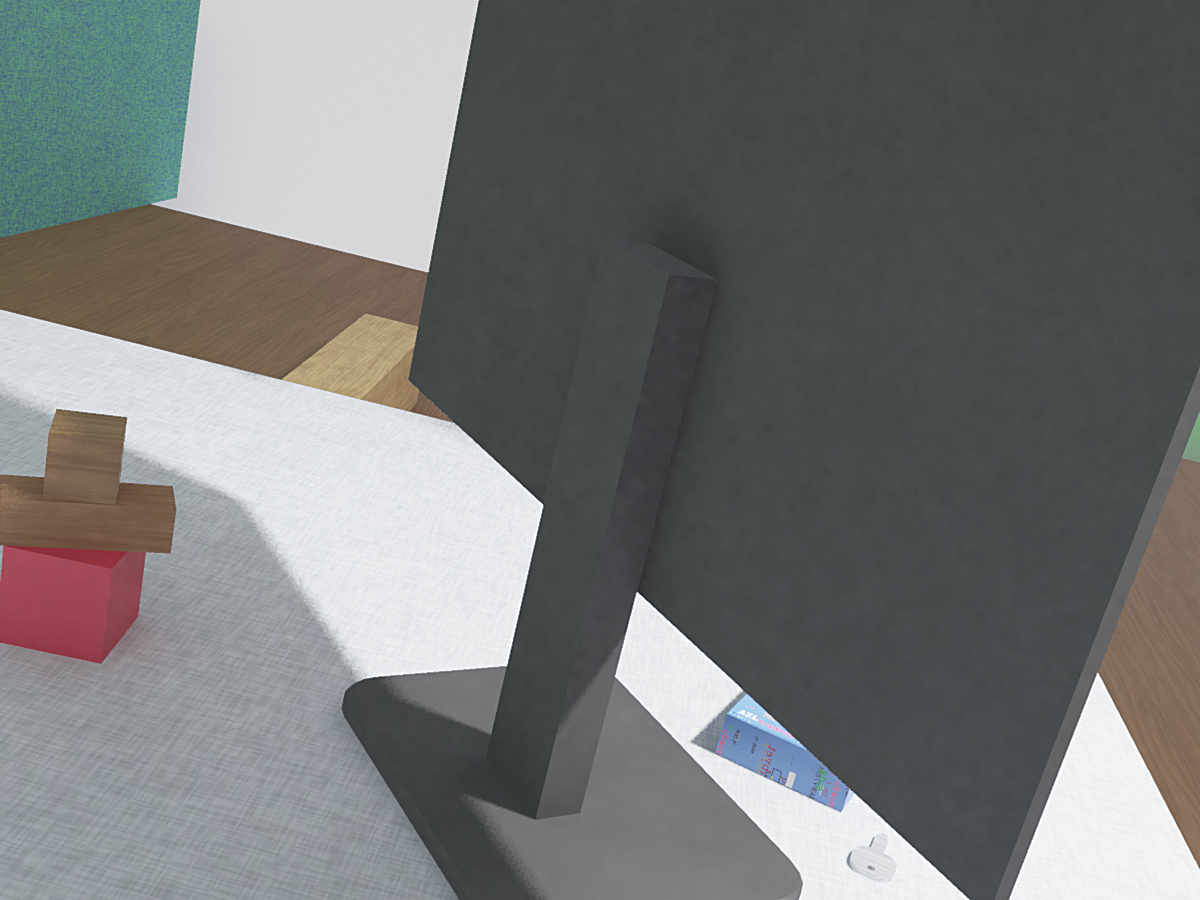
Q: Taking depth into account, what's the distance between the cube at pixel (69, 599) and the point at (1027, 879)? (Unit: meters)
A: 0.518 m
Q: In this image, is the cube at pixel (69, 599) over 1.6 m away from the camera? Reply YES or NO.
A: NO
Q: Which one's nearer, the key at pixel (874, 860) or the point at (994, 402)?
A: The point at (994, 402)
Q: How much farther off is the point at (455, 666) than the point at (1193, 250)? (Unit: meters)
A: 0.400 m
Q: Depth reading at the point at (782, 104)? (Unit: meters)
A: 0.541 m
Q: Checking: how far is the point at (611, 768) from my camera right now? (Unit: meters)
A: 0.704 m
